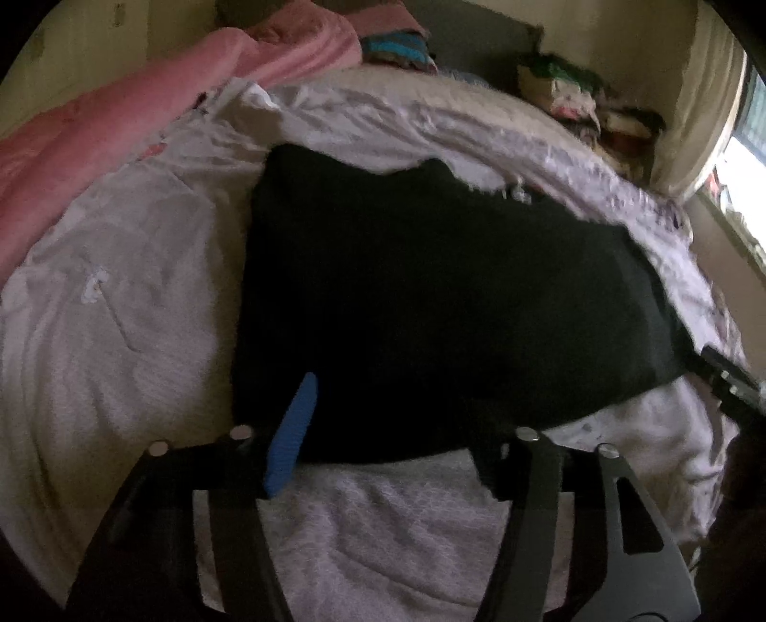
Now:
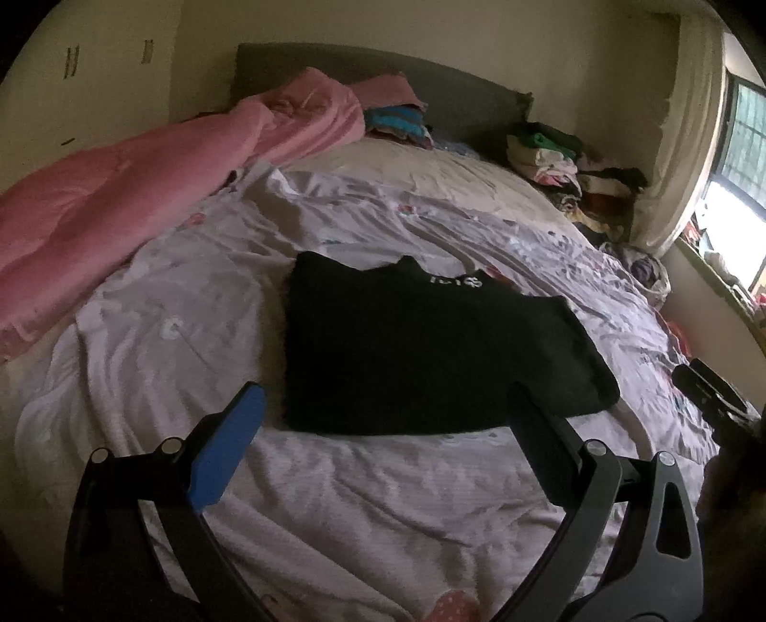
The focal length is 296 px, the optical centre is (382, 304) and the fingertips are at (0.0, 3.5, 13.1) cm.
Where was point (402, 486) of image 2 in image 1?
[463, 550]
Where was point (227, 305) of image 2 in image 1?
[165, 241]
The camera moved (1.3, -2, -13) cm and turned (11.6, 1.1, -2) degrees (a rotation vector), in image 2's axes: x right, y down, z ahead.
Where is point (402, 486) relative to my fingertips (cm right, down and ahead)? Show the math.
Match in image 1: (463, 550)
Lens distortion: too large to triangulate
Depth by eye ≈ 19.9 cm
Right of the camera ≈ 1.5 cm
Down from the camera ≈ 14.3 cm
Offset = (right, down, depth) - fingertips = (1.5, 14.3, 19.9) - (0.0, 3.5, 13.1) = (1.5, 10.8, 6.8) cm
Is that point where the fingertips would close? no
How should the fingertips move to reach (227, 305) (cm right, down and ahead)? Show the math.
Match in image 1: (165, 241)
Lens distortion: too large to triangulate
Depth by eye ≈ 30.9 cm
Right of the camera ≈ -18.0 cm
Down from the camera ≈ 0.2 cm
Offset = (right, down, depth) - fingertips = (-18.0, 0.2, 30.9) - (0.0, 3.5, 13.1) = (-18.0, -3.3, 17.8) cm
Is that point where the fingertips would close? no
